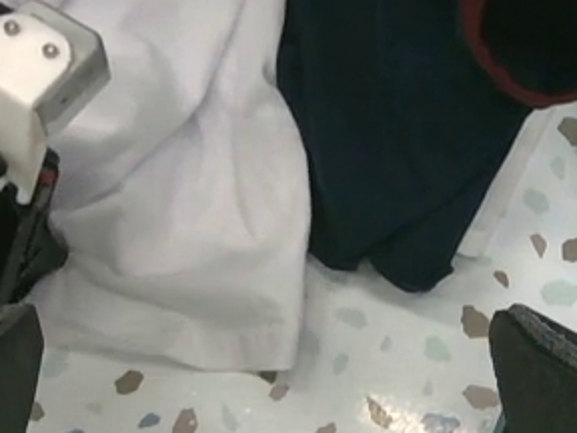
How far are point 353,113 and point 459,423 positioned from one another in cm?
16.5

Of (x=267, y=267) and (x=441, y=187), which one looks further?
(x=267, y=267)

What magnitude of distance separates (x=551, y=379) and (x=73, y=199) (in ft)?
1.140

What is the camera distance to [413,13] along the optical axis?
0.390 m

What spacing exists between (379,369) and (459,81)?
15.1cm

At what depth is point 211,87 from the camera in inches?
19.22

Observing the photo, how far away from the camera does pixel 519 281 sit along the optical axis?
419mm

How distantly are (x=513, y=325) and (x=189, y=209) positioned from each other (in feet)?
1.077

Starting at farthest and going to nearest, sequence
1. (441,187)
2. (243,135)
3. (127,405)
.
(243,135) → (127,405) → (441,187)

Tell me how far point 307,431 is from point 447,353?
0.083 m

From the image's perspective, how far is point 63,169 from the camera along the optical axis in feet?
1.369

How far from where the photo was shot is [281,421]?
403mm

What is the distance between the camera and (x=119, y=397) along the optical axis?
0.418 meters

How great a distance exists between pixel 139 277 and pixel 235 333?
0.060 meters

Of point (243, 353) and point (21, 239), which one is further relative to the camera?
point (243, 353)

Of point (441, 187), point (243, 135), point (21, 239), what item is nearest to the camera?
point (21, 239)

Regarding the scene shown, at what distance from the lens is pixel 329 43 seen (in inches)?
16.53

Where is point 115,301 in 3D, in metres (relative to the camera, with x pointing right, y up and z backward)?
(-0.098, -0.048, -0.441)

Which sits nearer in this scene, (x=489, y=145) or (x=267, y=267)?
(x=489, y=145)

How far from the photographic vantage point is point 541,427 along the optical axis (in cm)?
12.2

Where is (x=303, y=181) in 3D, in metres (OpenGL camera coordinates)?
(0.008, 0.019, -0.432)

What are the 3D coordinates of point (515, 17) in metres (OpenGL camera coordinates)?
(0.090, 0.079, -0.317)

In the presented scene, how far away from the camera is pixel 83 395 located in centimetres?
42.1
